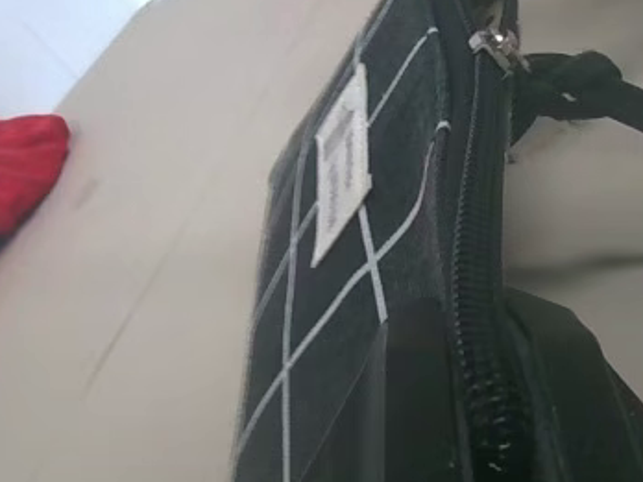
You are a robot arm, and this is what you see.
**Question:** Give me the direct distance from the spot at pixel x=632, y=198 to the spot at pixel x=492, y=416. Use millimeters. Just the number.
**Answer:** 121

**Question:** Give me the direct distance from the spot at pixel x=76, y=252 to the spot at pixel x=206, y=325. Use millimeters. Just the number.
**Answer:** 183

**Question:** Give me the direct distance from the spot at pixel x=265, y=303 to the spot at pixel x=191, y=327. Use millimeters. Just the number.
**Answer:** 93

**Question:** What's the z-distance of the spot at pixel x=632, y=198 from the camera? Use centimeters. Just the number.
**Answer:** 17.0

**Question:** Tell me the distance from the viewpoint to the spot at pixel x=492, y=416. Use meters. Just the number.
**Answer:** 0.068

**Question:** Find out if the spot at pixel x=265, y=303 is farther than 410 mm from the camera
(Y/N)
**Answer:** N

